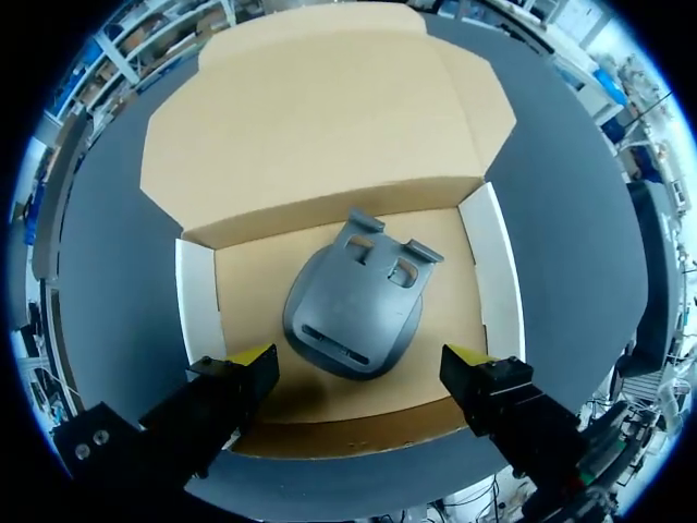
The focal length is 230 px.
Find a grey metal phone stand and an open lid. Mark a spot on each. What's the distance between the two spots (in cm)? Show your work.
Grey metal phone stand: pixel (355, 303), depth ≈ 13.4 cm
Open lid: pixel (317, 110), depth ≈ 10.9 cm
Gap across the image ≈ 11.5 cm
Depth gap = 13.4 − 10.9 = 2.5 cm
Total distance = √(gap across the image² + depth gap²) = √(11.5² + 2.5²) = 11.8 cm
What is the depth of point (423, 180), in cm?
12.4
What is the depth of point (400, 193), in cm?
13.3
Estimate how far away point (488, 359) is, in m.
0.081
